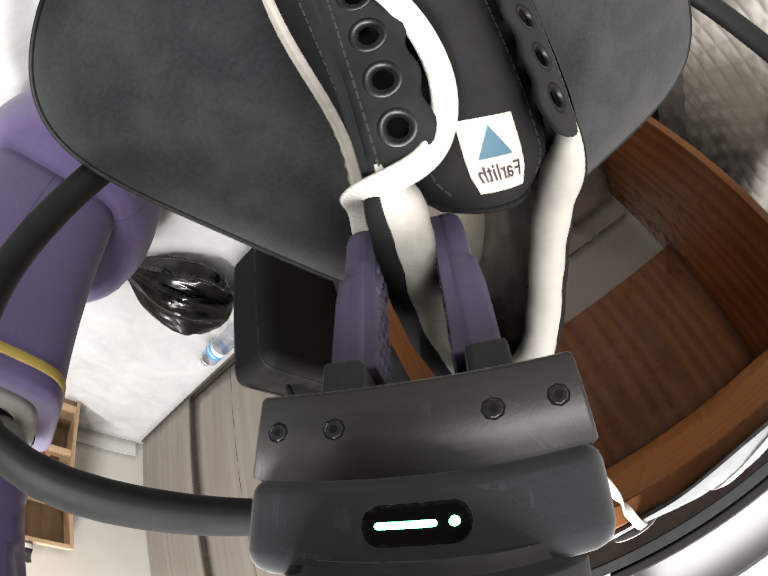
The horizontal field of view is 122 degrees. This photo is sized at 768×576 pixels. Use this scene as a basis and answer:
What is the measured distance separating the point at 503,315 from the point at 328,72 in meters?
0.137

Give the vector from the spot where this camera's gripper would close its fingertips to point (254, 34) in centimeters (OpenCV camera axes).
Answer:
(-7.8, -11.8, 2.2)

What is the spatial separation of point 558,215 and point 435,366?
7.2cm

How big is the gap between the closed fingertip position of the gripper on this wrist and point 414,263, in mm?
23

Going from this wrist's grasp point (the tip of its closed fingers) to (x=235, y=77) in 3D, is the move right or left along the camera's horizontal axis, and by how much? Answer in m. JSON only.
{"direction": "left", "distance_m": 0.091}

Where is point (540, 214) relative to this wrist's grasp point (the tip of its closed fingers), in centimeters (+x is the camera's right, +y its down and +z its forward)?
(4.8, -0.9, -1.0)

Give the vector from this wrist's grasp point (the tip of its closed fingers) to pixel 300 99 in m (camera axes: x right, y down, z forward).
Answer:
(-0.057, -0.093, 0.059)

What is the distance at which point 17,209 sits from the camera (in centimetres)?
27.5

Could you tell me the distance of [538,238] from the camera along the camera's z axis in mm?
125

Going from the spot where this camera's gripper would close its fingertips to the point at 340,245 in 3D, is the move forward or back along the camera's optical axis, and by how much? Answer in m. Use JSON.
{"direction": "forward", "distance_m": 0.155}

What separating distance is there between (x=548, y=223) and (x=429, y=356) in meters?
0.066

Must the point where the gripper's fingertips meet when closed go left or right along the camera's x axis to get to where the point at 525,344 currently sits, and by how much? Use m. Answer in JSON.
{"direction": "right", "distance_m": 0.050}

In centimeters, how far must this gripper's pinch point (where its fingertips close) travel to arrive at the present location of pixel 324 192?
13.2

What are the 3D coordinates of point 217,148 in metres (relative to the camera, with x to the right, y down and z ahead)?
(-0.102, -0.086, 0.193)

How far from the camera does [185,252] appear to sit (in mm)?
765

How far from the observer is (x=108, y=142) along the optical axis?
164mm

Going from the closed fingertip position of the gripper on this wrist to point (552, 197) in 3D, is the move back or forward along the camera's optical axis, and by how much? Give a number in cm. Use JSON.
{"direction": "back", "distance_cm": 1.9}

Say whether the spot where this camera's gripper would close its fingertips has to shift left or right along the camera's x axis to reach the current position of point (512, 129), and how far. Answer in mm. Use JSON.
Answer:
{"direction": "right", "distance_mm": 30}

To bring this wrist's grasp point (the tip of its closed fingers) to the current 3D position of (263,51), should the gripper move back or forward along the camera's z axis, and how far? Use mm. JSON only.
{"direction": "forward", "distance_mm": 31}

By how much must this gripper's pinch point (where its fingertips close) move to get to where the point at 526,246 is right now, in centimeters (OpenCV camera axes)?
(5.6, -0.1, 2.4)
